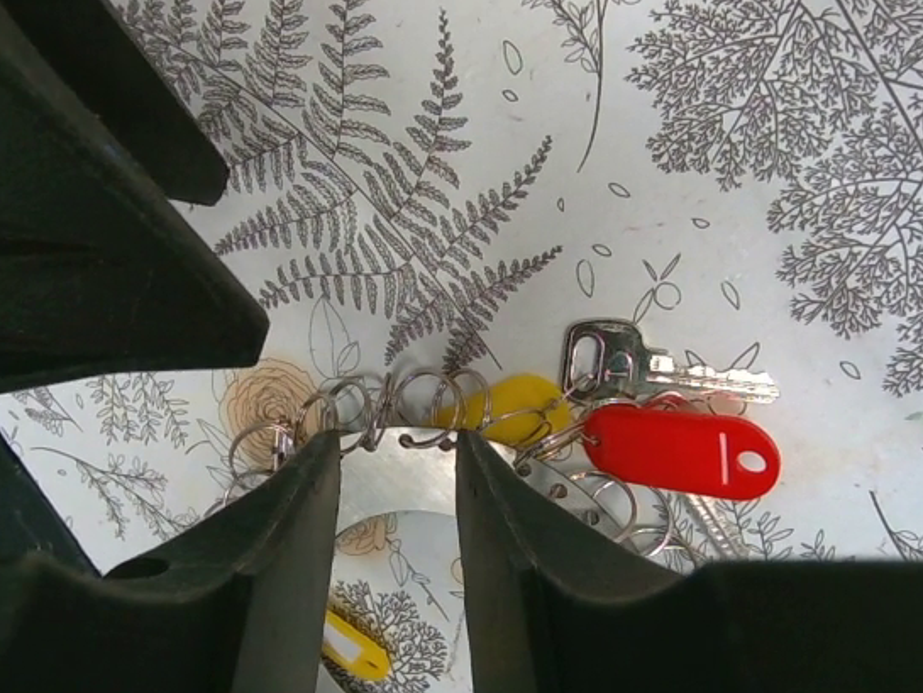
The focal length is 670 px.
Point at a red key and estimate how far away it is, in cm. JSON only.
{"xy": [712, 454], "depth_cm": 16.1}
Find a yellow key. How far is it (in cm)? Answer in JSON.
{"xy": [346, 644], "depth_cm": 22.9}
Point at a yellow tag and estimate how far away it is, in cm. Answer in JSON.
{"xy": [520, 393], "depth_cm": 18.9}
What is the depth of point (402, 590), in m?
0.218
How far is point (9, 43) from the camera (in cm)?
8.0
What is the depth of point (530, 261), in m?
0.180
